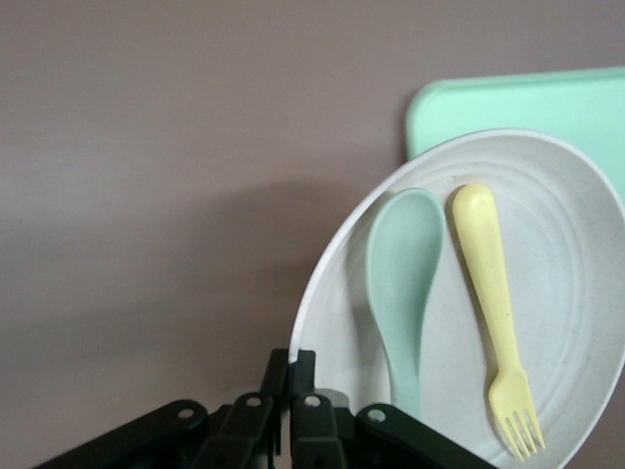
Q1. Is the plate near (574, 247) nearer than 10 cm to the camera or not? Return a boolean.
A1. false

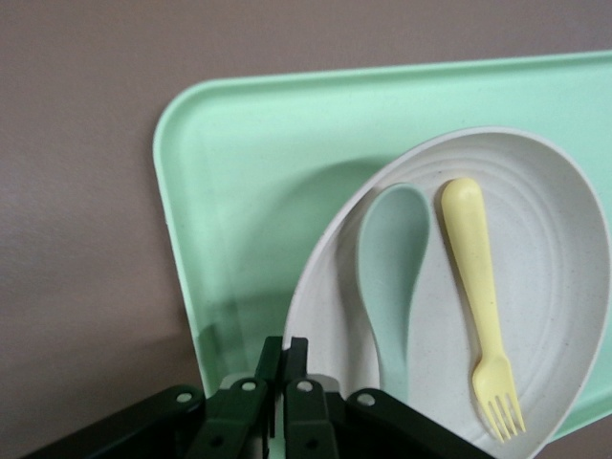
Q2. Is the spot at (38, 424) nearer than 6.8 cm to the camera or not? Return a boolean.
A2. false

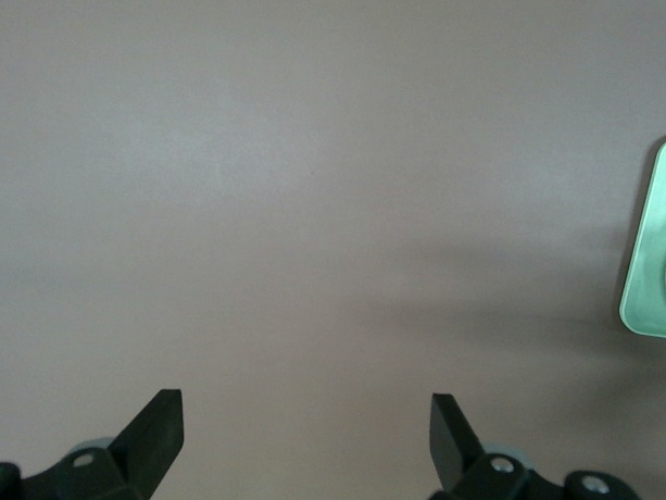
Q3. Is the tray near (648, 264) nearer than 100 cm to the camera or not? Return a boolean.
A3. true

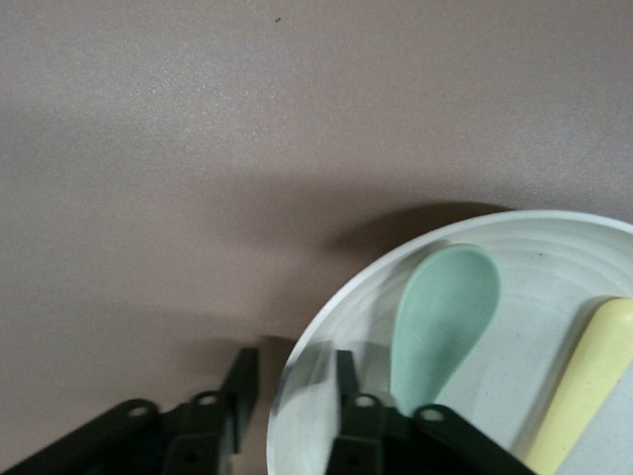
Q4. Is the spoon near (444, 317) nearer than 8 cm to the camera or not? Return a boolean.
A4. false

